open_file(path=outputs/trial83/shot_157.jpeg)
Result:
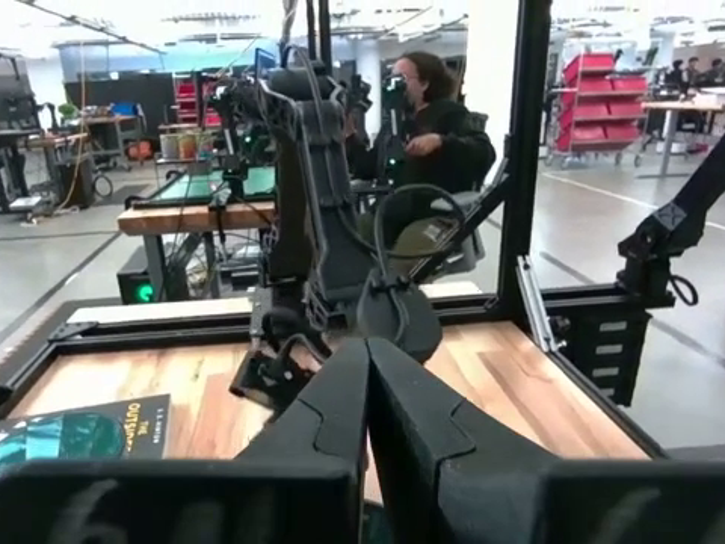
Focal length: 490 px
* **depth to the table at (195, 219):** 1.7 meters
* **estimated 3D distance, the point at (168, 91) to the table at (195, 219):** 3.8 meters
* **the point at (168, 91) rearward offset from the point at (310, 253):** 4.1 meters
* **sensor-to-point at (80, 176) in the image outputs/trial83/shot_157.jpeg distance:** 4.9 meters
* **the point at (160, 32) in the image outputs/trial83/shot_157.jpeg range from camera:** 4.6 meters
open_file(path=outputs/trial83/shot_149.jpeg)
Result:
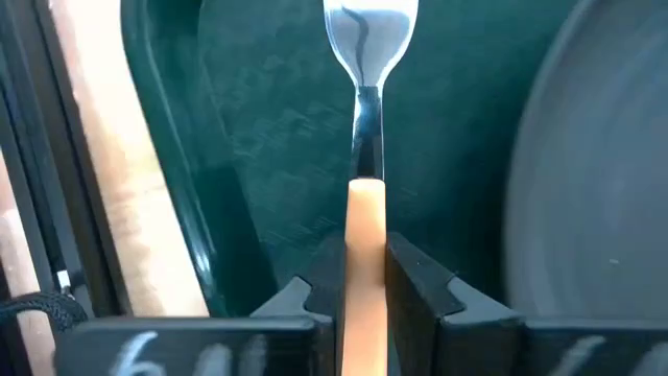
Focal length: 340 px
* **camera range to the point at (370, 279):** 0.1 meters
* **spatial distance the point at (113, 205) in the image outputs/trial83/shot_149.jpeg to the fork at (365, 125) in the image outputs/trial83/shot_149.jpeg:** 0.1 meters
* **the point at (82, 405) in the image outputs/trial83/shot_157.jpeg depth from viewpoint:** 0.6 meters
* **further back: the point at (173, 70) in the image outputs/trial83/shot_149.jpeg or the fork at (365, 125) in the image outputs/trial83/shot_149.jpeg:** the point at (173, 70) in the image outputs/trial83/shot_149.jpeg
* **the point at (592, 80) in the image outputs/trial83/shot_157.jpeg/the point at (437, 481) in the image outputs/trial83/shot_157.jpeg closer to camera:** the point at (437, 481) in the image outputs/trial83/shot_157.jpeg
